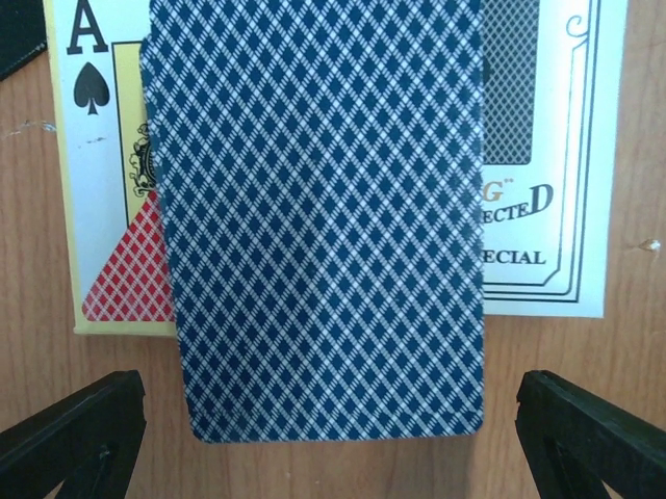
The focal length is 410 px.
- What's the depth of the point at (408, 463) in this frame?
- About 0.120 m.
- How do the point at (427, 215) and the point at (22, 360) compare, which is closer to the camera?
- It's the point at (427, 215).
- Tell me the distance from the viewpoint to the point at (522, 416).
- I'd estimate 0.095 m.
